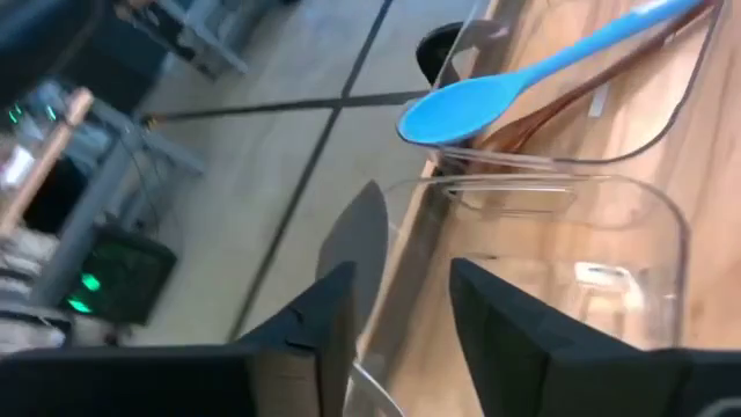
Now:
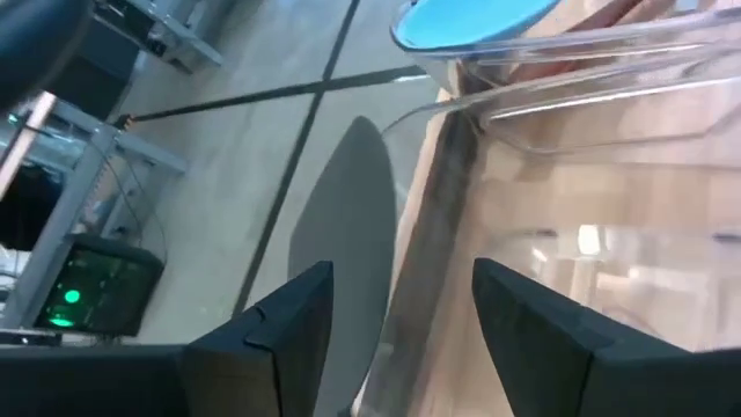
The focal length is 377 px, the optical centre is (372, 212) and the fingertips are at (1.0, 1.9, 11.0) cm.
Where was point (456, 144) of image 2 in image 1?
[434, 205]
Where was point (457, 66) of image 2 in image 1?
[436, 153]
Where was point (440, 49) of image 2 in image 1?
[426, 144]
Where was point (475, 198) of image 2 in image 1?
[447, 234]
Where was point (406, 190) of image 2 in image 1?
[398, 229]
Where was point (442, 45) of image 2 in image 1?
[427, 141]
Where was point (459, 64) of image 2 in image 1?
[437, 152]
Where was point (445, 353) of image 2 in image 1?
[416, 339]
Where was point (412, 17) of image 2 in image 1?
[411, 115]
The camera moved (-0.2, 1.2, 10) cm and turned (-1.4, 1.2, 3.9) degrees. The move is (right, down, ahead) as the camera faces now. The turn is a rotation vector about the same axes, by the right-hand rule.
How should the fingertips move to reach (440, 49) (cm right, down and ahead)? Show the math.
In image 1: (426, 144)
Lens distortion: small
Corrected for the turn = (426, 144) rotated by (1.4, -1.2, -3.9) degrees = (413, 131)
Shift in y = 131 - 49 = 82 px
Pixels from centre = 131 - 212 = -81 px
Depth = (focal length * move down - pixels from centre * move ahead) / shift = (377 * 1.2 - (-81) * 10) / 82 = (452.4 - (-810)) / 82 = 1262.4 / 82 = 15.4 cm
Right of the camera = (x - centre x) * depth / focal length = (440 - 372) * 15.4 / 377 = 2.8 cm
Down from the camera = (y - centre y) * depth / focal length = (49 - 212) * 15.4 / 377 = -6.7 cm
From the fingertips = (right, down, depth) - fingertips = (2.8, -6.7, 15.4) - (1.0, 1.9, 11.0) = (1.8, -8.6, 4.4) cm
Between the fingers? no
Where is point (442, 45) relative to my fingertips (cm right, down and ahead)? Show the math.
In image 1: (427, 141)
Lens distortion: small
Corrected for the turn = (427, 141) rotated by (1.4, -1.2, -3.9) degrees = (414, 128)
Shift in y = 128 - 45 = 83 px
Pixels from centre = 128 - 212 = -84 px
Depth = (focal length * move down - pixels from centre * move ahead) / shift = (377 * 1.2 - (-84) * 10) / 83 = (452.4 - (-840)) / 83 = 1292.4 / 83 = 15.6 cm
Right of the camera = (x - centre x) * depth / focal length = (442 - 372) * 15.6 / 377 = 2.9 cm
Down from the camera = (y - centre y) * depth / focal length = (45 - 212) * 15.6 / 377 = -6.9 cm
From the fingertips = (right, down, depth) - fingertips = (2.9, -6.9, 15.6) - (1.0, 1.9, 11.0) = (1.9, -8.8, 4.6) cm
Between the fingers? no
